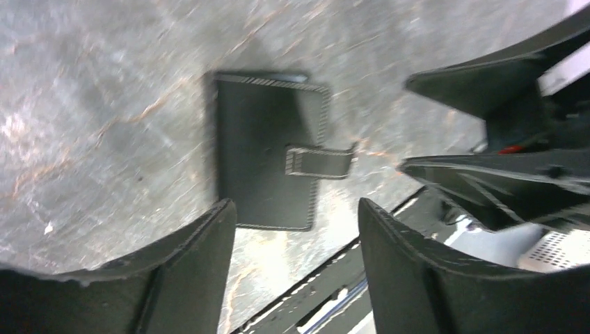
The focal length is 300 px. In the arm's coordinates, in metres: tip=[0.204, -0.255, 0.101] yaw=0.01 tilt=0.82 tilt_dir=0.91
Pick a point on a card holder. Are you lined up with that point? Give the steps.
Card holder: at (275, 160)
Where the gripper would land if lowered vertically: (237, 171)
Error right in the picture ≈ 0.023 m
Error up in the picture ≈ 0.008 m
Picture right, in the arm's axes = (cos(yaw), sin(yaw)) = (cos(0.01), sin(0.01)) = (1.000, 0.010)
Picture up, in the arm's axes = (-sin(yaw), cos(yaw)) = (-0.010, 1.000)
Move = error right * picture right + error up * picture up = 0.023 * (1.000, 0.010) + 0.008 * (-0.010, 1.000) = (0.023, 0.008) m
New position = tip + move = (0.204, -0.255) + (0.023, 0.008) = (0.227, -0.247) m
Length of the move = sqrt(0.023^2 + 0.008^2) = 0.024 m
Lined up (within 0.02 m)? 0.024 >= 0.02, so no
